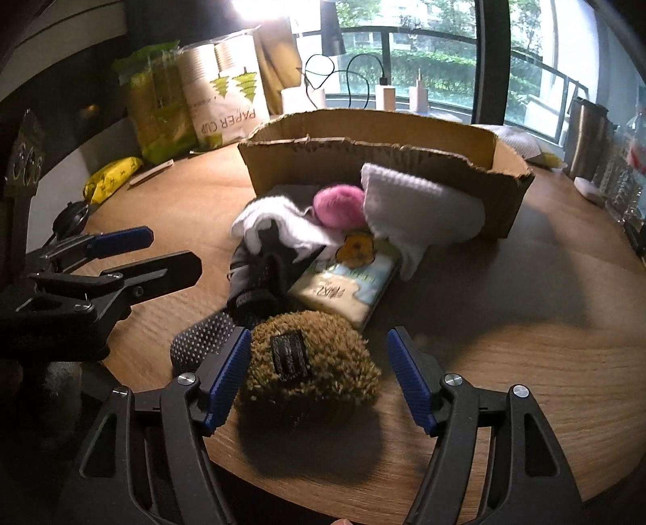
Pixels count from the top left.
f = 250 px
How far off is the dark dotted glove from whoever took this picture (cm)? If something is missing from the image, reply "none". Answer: 13.4cm
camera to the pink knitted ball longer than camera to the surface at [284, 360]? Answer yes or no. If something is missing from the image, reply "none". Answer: yes
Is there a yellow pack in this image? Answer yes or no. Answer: yes
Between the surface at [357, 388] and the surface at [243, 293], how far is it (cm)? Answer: 8.6cm
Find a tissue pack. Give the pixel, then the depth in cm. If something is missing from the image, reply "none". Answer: [343, 291], 13.4cm
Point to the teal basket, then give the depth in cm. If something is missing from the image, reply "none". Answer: none
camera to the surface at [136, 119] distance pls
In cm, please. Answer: 32.3cm
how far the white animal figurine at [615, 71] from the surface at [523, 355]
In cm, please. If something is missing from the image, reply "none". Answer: none
